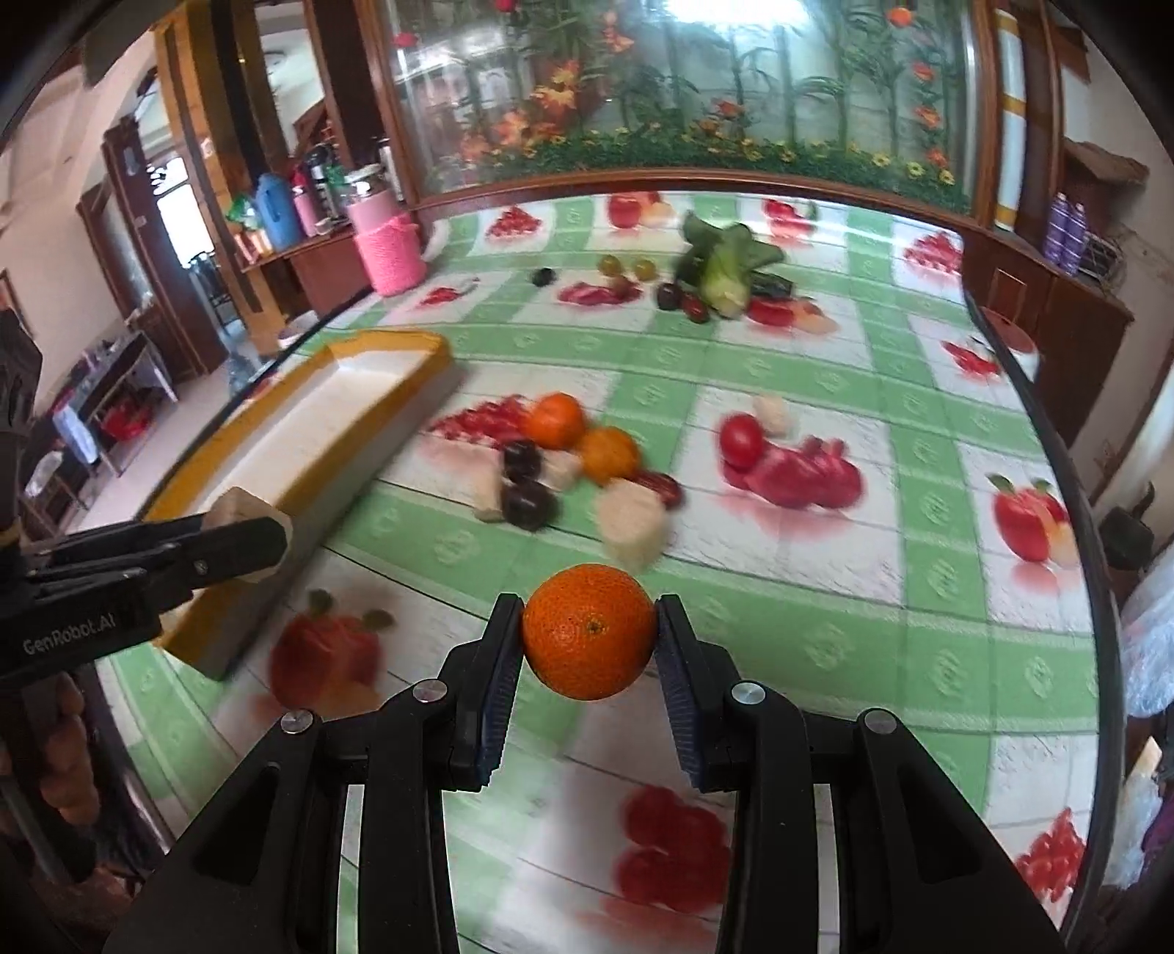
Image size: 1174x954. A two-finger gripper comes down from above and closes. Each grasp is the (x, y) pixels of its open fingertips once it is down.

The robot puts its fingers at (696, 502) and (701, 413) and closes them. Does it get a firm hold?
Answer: No

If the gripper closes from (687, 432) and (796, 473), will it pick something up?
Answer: Yes

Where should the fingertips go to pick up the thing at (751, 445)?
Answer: [[696, 445], [784, 460]]

